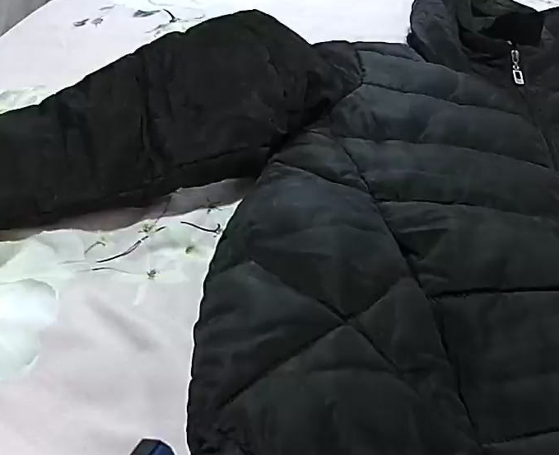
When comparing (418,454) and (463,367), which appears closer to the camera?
(418,454)

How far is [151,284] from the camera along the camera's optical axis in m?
0.302

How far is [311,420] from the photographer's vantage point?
0.606 feet

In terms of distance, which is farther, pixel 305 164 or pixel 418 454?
pixel 305 164

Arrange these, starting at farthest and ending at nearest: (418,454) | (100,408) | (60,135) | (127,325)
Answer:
(60,135) → (127,325) → (100,408) → (418,454)

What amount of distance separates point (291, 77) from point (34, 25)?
0.492 metres

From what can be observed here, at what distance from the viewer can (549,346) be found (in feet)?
0.699

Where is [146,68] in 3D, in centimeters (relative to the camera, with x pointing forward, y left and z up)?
(32.5, 9.2, 10.8)

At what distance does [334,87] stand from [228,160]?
0.087 m

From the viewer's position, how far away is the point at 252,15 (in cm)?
33.8

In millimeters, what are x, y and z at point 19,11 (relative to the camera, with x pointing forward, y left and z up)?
(1446, 900, 746)

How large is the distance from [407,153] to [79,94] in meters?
0.224

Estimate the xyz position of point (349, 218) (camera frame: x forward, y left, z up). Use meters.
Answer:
(0.254, -0.035, 0.004)

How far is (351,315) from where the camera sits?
21.6cm

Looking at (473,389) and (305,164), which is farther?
(305,164)

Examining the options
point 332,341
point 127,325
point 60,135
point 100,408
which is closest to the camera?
point 332,341

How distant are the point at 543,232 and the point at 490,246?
0.132 ft

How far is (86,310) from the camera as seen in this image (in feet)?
0.942

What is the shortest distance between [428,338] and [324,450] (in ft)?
0.228

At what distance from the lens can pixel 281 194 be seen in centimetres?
27.1

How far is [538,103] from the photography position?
37.6cm

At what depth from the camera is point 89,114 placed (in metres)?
0.318

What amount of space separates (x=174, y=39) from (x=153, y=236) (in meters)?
0.136
